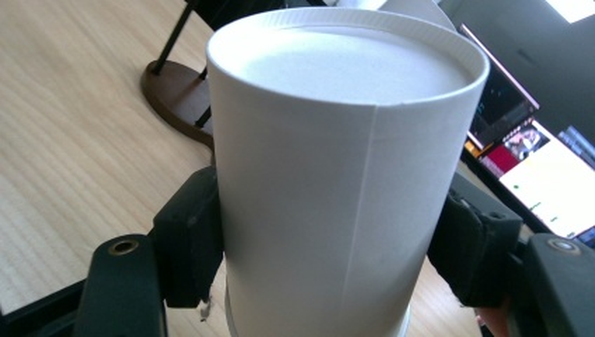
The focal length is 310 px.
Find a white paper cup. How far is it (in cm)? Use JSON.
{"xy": [348, 86], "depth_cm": 5.7}
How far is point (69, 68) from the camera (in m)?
0.223
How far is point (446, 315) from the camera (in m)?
0.383
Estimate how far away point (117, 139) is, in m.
0.208
